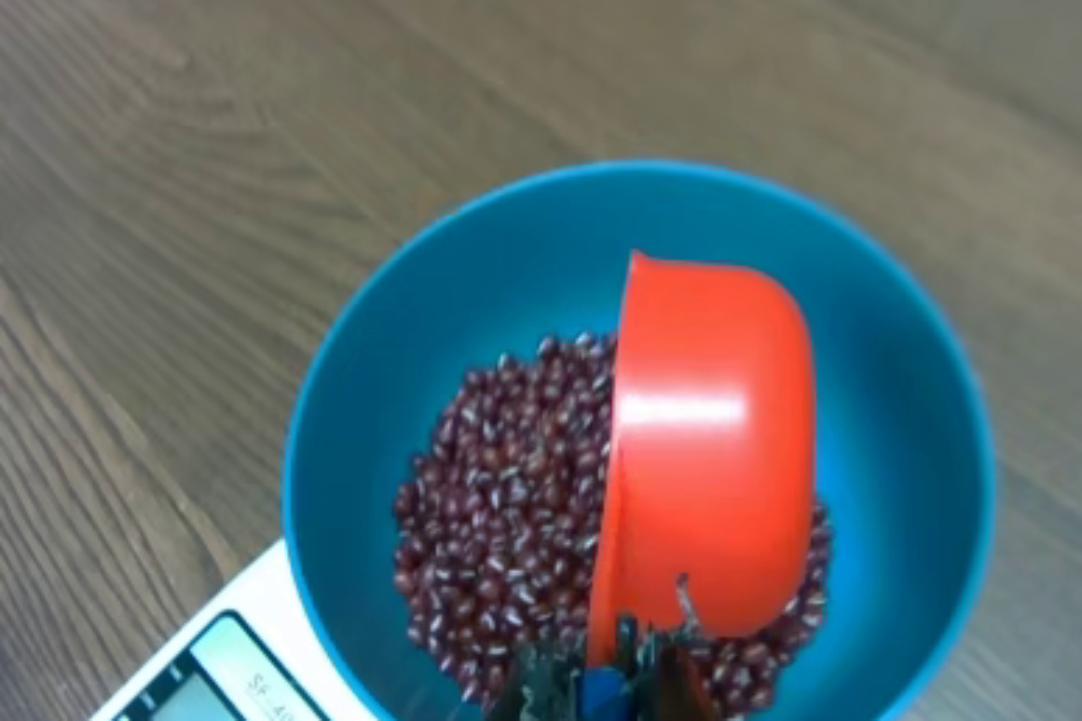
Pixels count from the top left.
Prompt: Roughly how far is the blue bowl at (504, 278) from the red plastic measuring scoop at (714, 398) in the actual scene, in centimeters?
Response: It comes to 15.6 cm.

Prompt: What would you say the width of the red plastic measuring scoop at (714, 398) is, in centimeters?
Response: It's about 3.0 cm across.

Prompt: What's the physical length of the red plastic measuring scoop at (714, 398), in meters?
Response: My estimate is 0.052 m.

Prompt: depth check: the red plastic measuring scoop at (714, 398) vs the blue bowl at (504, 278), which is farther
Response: The blue bowl is the more distant one.

